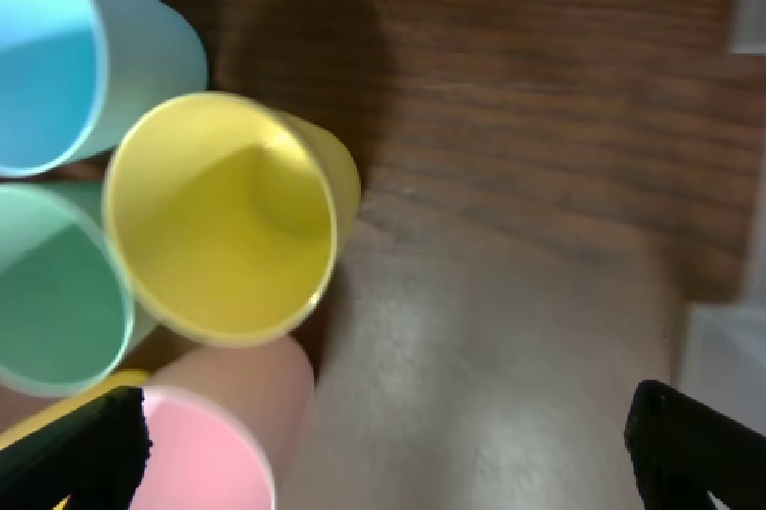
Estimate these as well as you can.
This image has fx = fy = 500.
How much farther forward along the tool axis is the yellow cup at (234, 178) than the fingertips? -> 13.3 centimeters
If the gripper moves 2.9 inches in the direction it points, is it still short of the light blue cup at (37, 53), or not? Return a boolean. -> true
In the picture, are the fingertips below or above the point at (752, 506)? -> above
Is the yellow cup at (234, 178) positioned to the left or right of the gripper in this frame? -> left
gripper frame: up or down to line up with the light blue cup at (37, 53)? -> up
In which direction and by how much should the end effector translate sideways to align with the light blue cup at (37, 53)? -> 12.9 centimeters to the left
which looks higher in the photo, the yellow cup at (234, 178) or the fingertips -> the yellow cup at (234, 178)
